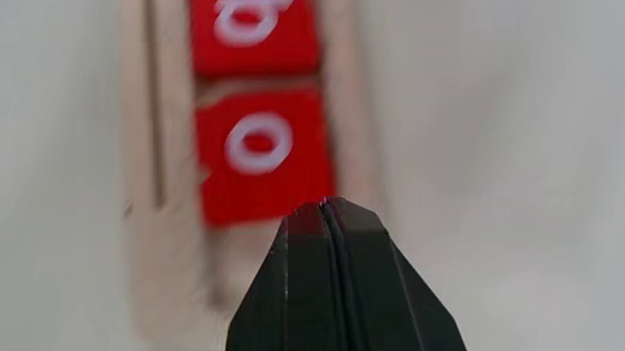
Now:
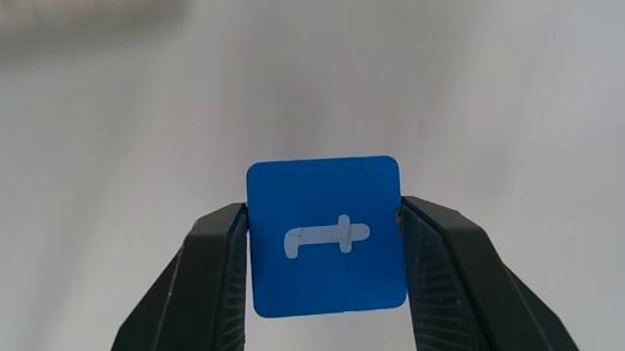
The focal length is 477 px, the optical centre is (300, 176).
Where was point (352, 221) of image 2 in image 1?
out of view
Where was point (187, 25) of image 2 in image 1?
hidden
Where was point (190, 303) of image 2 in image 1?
on the gripper
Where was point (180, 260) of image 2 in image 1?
on the gripper
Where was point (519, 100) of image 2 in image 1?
out of view
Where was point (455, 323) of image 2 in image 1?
on the gripper
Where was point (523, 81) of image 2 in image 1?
out of view
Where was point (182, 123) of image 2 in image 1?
out of view
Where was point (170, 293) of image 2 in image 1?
on the gripper
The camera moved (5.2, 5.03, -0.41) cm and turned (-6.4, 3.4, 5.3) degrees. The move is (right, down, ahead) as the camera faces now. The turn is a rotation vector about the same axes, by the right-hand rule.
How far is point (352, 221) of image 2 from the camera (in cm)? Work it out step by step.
Match in image 1: out of view, so can't triangulate
Depth: about 9.8 cm
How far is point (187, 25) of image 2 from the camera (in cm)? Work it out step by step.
Match in image 1: hidden, so can't triangulate
Depth: about 14.1 cm
